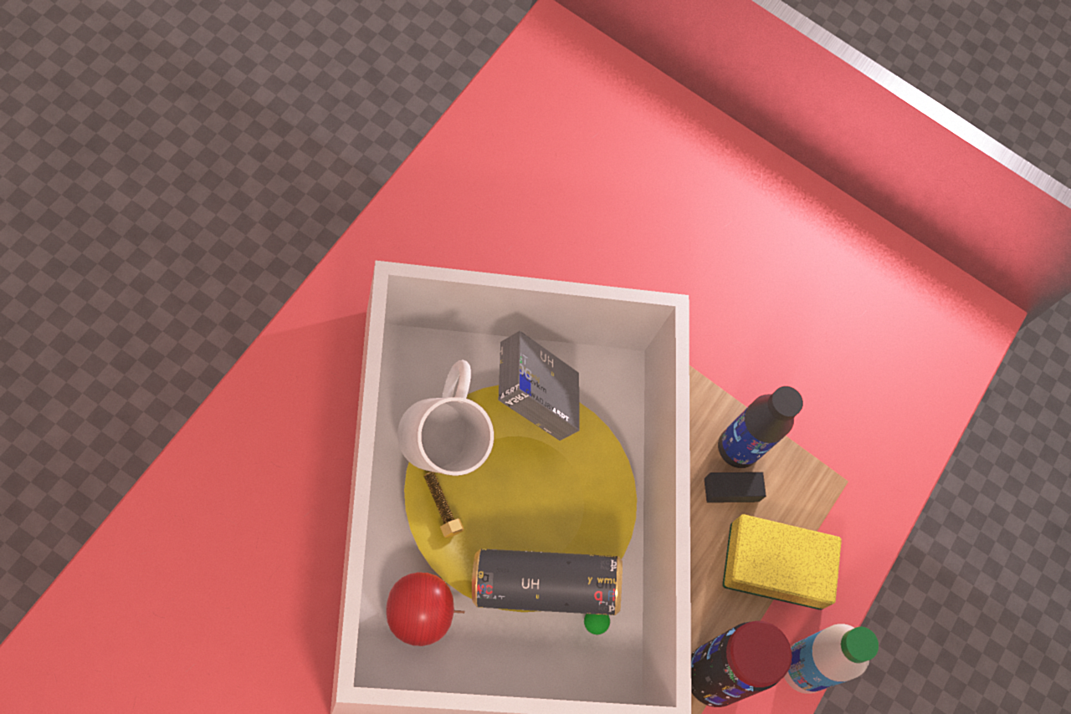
<question>Would you say the point at 925,623 is behind the sponge near 782,562, depth-wise, from the camera's view? True or false?</question>
<answer>True.</answer>
<question>Range to the mug near 447,429 (cm)? Roughly is fine. Spell it out.</question>
<answer>One hundred thirty centimetres.</answer>
<question>Compute the norm of the vector from the bottle near 831,657 to the point at 678,487. Give it in cm. Roughly is fine. Spell it out.</question>
<answer>Twenty centimetres.</answer>
<question>What distance is the can near 547,582 from the camera at (cm)? Roughly is fine. Spell it out.</question>
<answer>One hundred twenty-one centimetres.</answer>
<question>Could you check which is nearer to the camera, the point at 678,487 or the point at 807,165?</question>
<answer>The point at 678,487.</answer>
<question>Distance from camera to the bottle near 831,657: does it exceed 300 centimetres? True or false?</question>
<answer>False.</answer>
<question>For this image, is the camera closer to the point at 791,369 or not, when compared with the point at 0,203? True or false?</question>
<answer>True.</answer>
<question>Checking: how far is the point at 791,369 from the point at 807,165 (cm)? Roughly is fine. Spell it out.</question>
<answer>Twenty-five centimetres.</answer>
